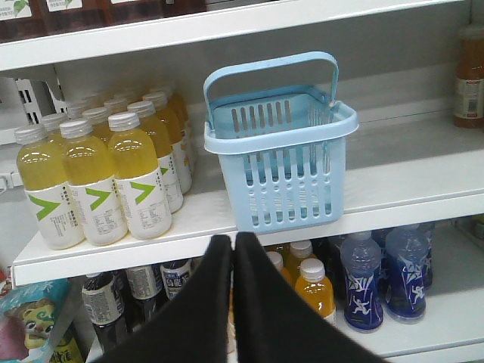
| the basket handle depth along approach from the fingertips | 36.7 centimeters. |
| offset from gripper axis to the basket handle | Right: 10.1 centimeters and up: 3.1 centimeters. |
